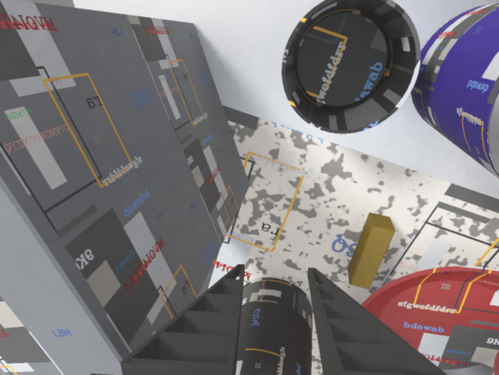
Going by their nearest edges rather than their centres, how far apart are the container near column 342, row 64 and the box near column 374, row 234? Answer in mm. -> 83 mm
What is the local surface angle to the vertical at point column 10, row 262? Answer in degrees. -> 90 deg
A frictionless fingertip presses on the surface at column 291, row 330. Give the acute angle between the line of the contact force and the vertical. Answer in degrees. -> 90 deg
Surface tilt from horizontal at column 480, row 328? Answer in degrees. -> 0 deg
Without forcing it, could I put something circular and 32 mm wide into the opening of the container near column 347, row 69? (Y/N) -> Y
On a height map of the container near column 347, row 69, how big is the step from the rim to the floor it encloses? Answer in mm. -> 53 mm
